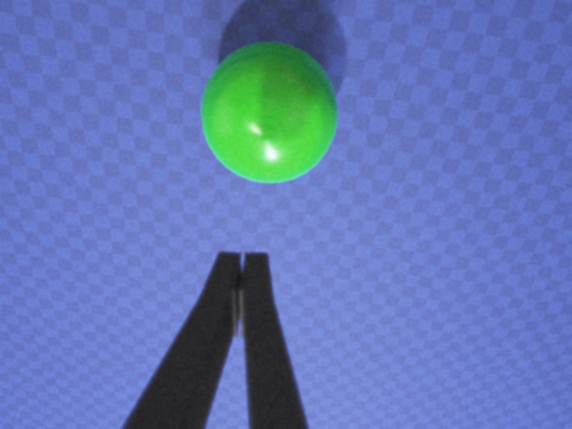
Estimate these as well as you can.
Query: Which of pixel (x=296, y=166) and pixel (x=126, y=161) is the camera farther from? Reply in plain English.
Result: That would be pixel (x=126, y=161).
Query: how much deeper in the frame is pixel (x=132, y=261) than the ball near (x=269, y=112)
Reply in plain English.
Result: 4.0 inches farther.
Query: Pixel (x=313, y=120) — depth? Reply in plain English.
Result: It's 6.2 inches away.
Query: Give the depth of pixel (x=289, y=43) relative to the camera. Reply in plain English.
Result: About 7.6 inches.
